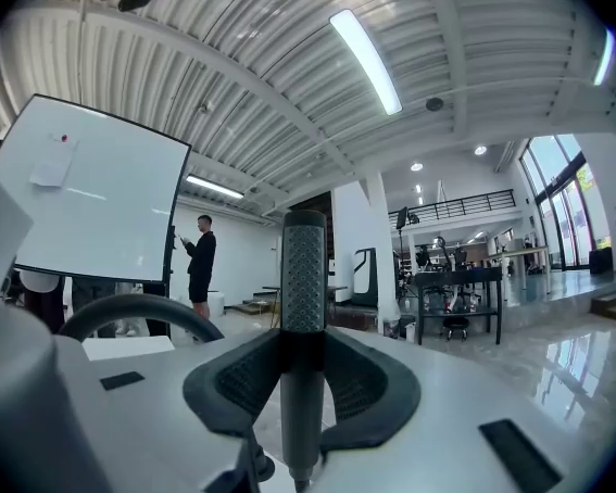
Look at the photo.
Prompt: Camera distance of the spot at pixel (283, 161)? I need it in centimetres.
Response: 277.4

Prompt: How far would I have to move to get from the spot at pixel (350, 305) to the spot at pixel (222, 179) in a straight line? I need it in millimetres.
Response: 3665

